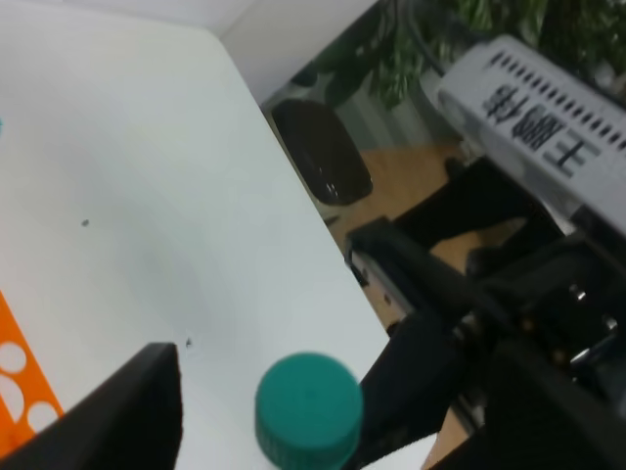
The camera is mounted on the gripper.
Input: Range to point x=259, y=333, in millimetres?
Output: 554
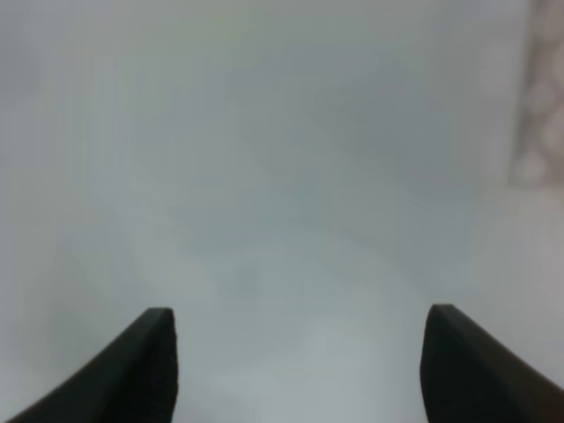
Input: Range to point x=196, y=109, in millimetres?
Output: 280
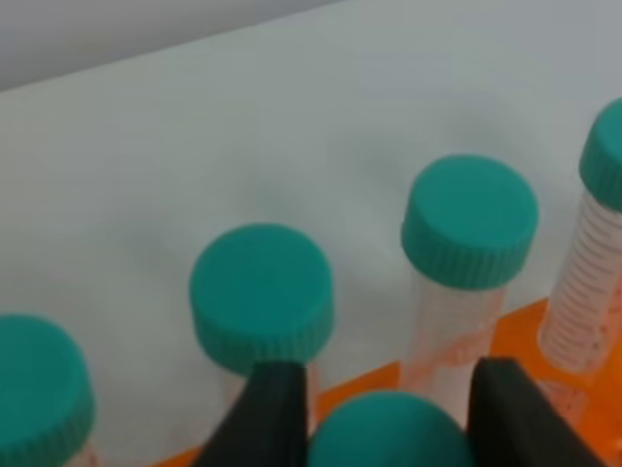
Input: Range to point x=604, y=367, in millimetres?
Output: 206
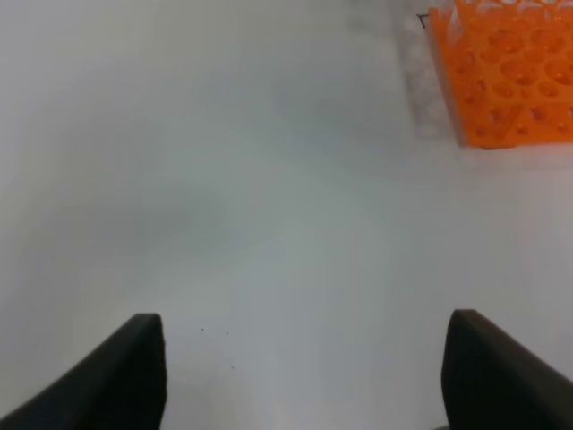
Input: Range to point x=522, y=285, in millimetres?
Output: 389
